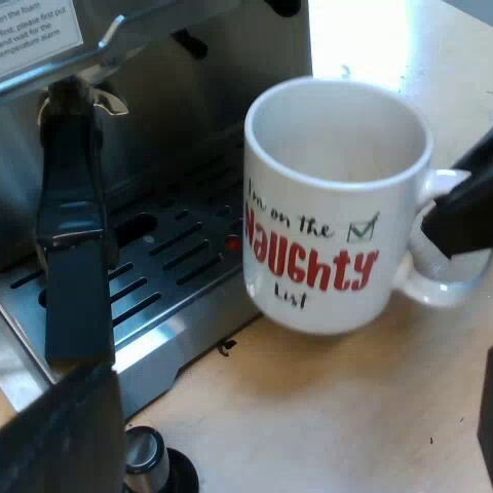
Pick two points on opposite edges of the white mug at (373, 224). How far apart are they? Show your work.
Physical size ~ 11.3 cm
Endpoints: (373, 85), (373, 318)
Size in pixels = 318 - 85 = 233 px
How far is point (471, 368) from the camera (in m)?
0.422
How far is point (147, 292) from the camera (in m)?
0.385
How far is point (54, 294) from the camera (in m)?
0.213
